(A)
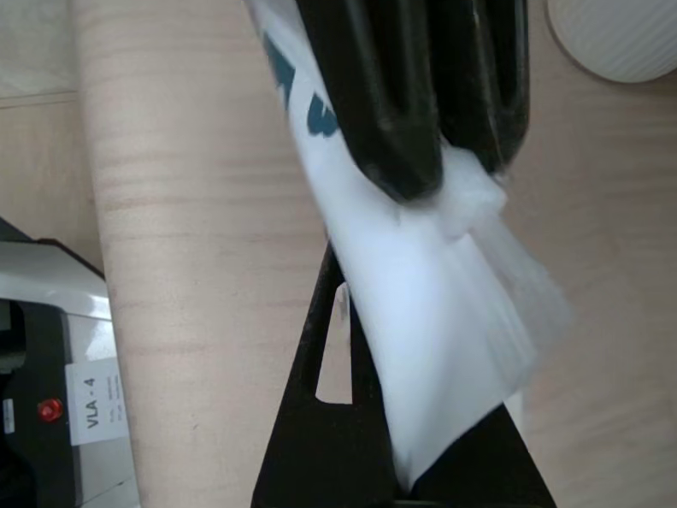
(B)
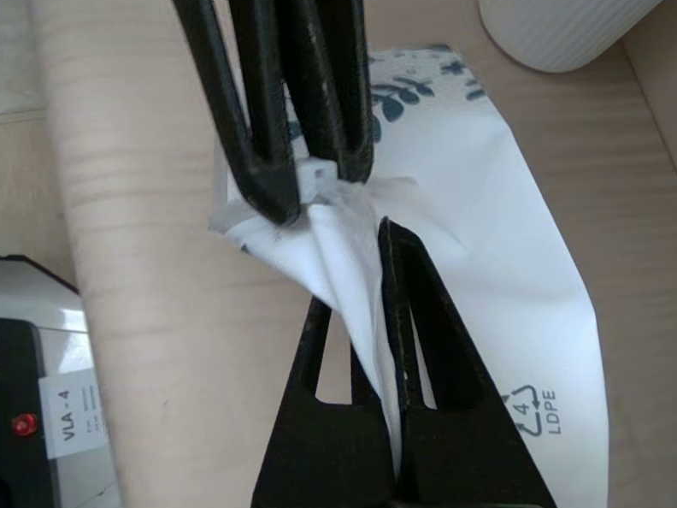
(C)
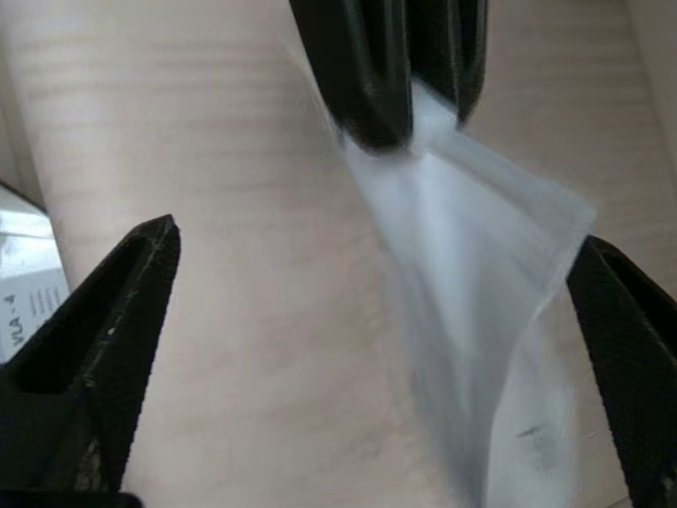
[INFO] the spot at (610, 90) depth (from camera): 34.9 cm
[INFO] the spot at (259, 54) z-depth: 28.0 cm
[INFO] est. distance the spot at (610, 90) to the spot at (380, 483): 27.4 cm
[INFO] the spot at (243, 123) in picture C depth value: 27.4 cm
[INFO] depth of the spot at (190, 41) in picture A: 28.8 cm
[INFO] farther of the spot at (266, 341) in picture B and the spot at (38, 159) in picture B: the spot at (38, 159) in picture B
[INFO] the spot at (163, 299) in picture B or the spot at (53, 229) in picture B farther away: the spot at (53, 229) in picture B
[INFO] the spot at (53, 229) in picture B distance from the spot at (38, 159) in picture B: 15.7 cm
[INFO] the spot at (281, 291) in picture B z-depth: 27.7 cm
